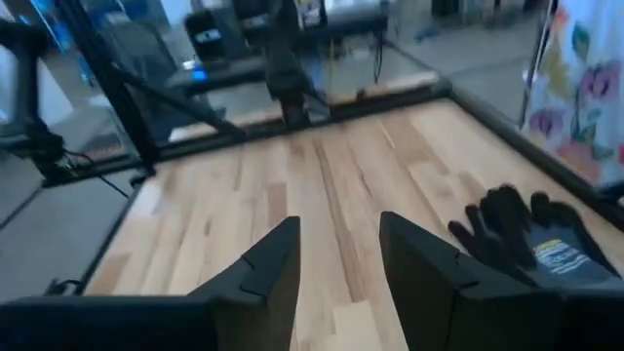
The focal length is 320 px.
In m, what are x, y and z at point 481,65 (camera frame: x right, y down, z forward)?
(1.641, -1.055, 3.019)

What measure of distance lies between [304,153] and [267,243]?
59.7 centimetres

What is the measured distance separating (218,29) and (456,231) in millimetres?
410

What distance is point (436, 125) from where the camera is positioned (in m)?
0.665

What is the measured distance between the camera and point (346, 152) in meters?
0.647

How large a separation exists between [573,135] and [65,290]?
5.674 ft

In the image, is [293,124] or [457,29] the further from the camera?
[457,29]

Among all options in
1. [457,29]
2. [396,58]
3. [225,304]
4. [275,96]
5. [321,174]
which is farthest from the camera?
[457,29]

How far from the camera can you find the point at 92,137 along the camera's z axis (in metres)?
3.286

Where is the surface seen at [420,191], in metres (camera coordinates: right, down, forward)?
(0.178, 0.025, 0.510)

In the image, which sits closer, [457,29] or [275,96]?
[275,96]

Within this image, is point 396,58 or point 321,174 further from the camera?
point 396,58

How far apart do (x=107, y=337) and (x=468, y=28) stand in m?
4.894

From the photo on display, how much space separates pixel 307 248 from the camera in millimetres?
459

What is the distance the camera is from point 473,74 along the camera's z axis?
289.1 centimetres

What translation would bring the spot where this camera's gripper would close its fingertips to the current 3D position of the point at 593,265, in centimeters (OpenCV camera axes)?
(28.9, 7.6, 22.3)

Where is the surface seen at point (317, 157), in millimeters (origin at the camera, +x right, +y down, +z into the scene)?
(16, -38, 654)

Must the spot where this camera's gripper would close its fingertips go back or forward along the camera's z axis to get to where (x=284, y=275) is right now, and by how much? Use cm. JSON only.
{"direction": "back", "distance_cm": 3.8}

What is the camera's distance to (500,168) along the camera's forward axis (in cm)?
51.7

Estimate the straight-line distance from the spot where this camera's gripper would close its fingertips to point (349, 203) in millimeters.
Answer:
414

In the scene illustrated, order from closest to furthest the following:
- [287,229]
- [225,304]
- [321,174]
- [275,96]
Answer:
[225,304] → [287,229] → [321,174] → [275,96]

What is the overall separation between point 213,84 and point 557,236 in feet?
3.188

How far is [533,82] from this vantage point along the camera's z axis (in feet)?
5.050

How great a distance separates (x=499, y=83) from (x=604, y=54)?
5.416 feet

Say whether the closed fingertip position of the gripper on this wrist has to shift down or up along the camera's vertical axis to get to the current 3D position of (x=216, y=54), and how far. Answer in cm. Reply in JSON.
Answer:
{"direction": "up", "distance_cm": 18.4}

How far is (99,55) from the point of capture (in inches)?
24.50

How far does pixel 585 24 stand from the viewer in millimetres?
1200
